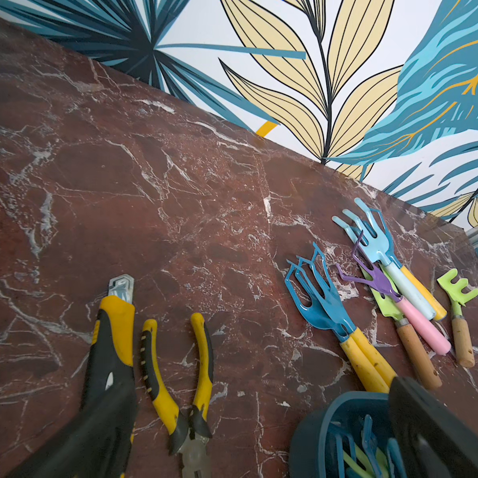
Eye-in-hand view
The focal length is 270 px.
1. If I drag the pliers located at (202, 390) straight toward the utility knife located at (114, 327), which way does it move in the image, right or left?
Left
2. From the camera's view, is the claim 'the utility knife located at (114, 327) is not right of the pliers located at (202, 390)' mistaken?
No
